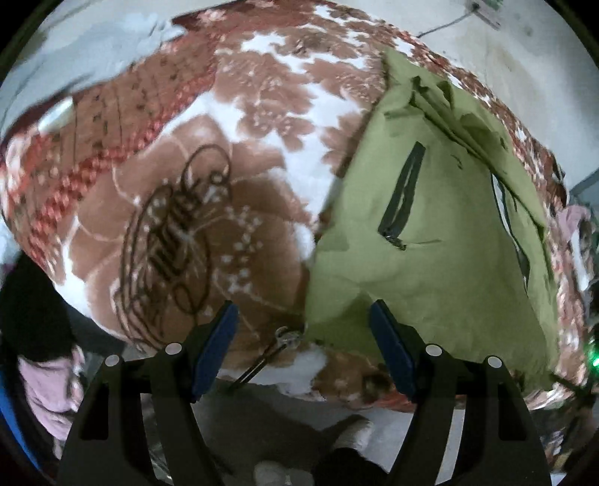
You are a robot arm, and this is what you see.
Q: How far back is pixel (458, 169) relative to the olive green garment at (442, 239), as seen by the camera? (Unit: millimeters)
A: Just about 95 mm.
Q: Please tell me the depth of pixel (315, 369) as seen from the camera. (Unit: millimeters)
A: Somewhere near 150 mm.
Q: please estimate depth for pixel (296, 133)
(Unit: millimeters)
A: 220 mm from the camera.
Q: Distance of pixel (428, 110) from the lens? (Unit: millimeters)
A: Approximately 328 mm.
